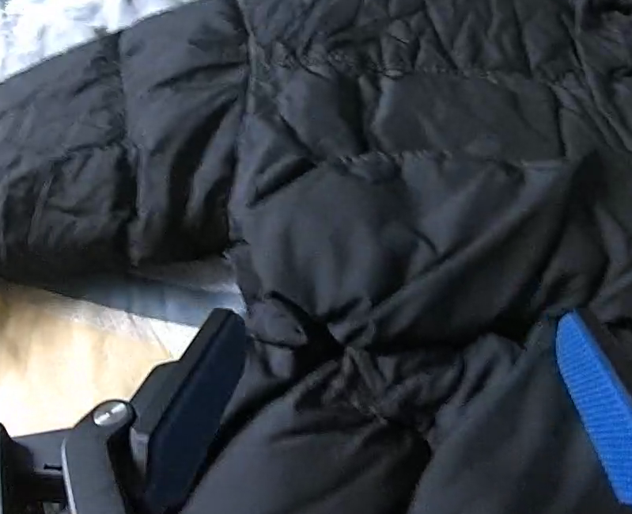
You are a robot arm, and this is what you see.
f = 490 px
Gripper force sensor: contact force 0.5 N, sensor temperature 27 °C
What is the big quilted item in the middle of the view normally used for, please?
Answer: Keeping a person warm
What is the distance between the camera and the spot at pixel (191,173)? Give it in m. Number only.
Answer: 0.253
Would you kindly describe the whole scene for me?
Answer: A black puffer jacket fills most of the view, with its quilted fabric creased and bunched up in places. Two gripper fingers reach in from the lower left and right edges, the right one showing a ribbed blue surface. A light wood-toned surface and some pale material are visible around the jacket on the left.
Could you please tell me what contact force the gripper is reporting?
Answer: The gripper is reporting a contact force of 0.5 N.
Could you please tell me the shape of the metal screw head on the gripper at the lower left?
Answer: Round
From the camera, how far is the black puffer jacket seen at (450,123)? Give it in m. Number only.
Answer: 0.244
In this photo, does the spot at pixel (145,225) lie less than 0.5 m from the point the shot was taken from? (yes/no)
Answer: Yes.
